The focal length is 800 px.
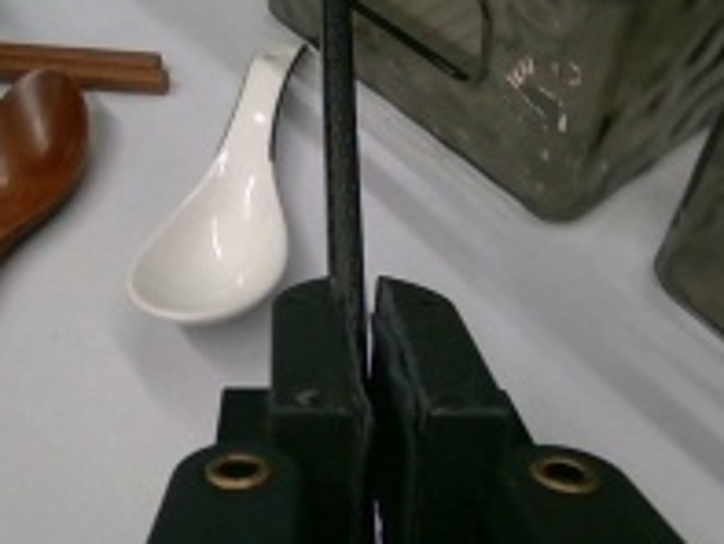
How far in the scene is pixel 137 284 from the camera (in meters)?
0.21

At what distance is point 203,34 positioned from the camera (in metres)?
0.30

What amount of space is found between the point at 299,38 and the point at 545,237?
0.403 feet

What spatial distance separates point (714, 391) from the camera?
0.20 meters

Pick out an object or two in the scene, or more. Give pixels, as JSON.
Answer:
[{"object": "thin black chopstick", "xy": [336, 64]}]

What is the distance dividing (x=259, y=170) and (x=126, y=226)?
4.6cm

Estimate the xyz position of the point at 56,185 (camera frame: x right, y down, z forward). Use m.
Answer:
(-0.095, -0.027, 0.241)

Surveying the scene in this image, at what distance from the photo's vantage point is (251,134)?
0.25m

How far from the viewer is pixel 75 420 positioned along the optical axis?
20.4cm

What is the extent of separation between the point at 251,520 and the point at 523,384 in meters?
0.15

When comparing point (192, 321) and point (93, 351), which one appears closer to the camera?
point (192, 321)

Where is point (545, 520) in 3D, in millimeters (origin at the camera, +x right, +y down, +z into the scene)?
(14, 19, 64)

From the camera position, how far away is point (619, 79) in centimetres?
19.5

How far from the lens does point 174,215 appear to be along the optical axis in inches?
9.03

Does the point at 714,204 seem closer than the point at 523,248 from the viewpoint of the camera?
Yes

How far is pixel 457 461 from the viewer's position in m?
0.07

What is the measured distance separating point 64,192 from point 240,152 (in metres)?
0.06

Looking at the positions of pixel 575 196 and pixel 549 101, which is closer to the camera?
pixel 549 101
